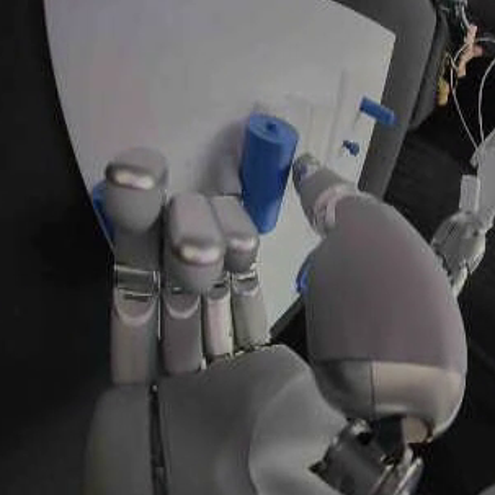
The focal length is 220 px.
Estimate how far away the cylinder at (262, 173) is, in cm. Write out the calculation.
True size ≈ 2.9 cm
Edge pixels: (240, 168), (286, 179)
Size in pixels = √((286 − 240)² + (179 − 168)²) = 47 px
Distance = focal length × true size / size in pixels = 220 × 2.9 / 47 = 13.6 cm
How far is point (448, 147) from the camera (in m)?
1.980
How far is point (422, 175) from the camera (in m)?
1.695
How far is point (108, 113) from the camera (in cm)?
7.9
